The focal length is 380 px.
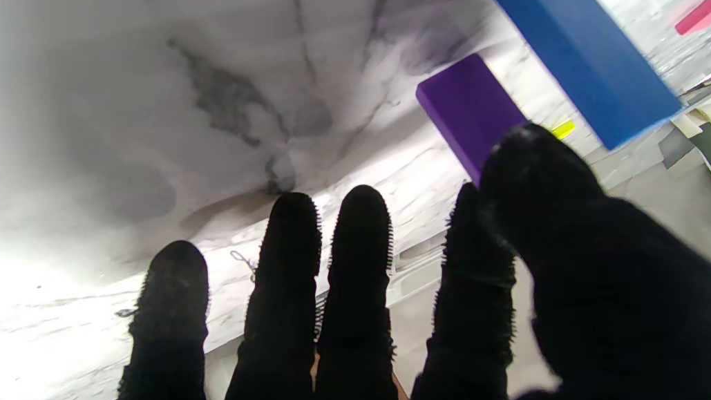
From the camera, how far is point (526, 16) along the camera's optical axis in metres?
0.08

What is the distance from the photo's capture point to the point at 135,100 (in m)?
0.06

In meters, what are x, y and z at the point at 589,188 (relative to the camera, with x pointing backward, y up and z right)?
(-0.058, 0.002, 0.035)

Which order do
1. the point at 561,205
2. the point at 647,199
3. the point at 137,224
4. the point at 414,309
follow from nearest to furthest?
1. the point at 561,205
2. the point at 137,224
3. the point at 414,309
4. the point at 647,199

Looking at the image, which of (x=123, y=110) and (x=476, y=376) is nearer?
(x=123, y=110)

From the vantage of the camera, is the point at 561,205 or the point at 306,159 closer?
the point at 561,205

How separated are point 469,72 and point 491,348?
7.6 cm

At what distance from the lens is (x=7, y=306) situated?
100 millimetres

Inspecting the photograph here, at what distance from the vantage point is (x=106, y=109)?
0.06 meters

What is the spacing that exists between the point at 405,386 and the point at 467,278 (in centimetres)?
56.8

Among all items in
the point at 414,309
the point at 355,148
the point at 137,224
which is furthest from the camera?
the point at 414,309

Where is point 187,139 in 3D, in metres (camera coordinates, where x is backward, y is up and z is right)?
(-0.077, 0.012, -0.035)

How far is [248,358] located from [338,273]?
0.03 m

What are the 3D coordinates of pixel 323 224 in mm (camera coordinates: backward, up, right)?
(-200, -13, -17)

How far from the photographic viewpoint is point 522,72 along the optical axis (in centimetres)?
14.8

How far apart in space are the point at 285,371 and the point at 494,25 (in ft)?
0.34

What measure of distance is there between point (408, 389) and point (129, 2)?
656 millimetres

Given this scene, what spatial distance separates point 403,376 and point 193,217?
1.936 ft

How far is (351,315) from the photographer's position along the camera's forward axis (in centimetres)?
10.5

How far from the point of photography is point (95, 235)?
0.09 metres

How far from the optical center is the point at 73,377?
0.22m

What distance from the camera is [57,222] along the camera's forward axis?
0.08 meters

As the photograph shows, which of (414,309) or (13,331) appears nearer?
(13,331)
